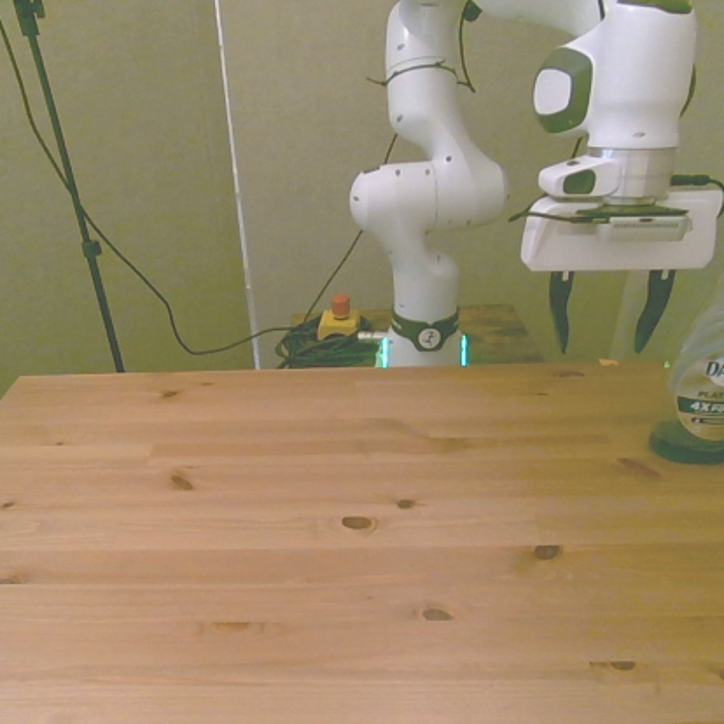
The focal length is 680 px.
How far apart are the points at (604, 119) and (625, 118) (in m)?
0.023
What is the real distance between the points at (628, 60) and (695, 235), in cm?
19.3
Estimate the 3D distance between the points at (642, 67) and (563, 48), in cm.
10.8
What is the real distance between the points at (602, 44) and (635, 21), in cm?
4.1
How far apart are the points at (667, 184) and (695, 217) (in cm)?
5.8
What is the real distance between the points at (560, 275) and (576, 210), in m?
0.072
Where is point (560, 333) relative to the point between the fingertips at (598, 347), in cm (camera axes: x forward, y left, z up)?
-1.5, 5.0, 1.4
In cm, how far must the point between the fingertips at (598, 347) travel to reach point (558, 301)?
8.1
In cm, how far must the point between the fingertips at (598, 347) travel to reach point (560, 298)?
8.3
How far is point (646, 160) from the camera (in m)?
0.660
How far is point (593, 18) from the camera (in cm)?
80.3
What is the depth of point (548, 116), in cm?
72.6
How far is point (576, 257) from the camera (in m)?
0.731
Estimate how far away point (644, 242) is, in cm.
71.9
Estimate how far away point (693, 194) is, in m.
0.698
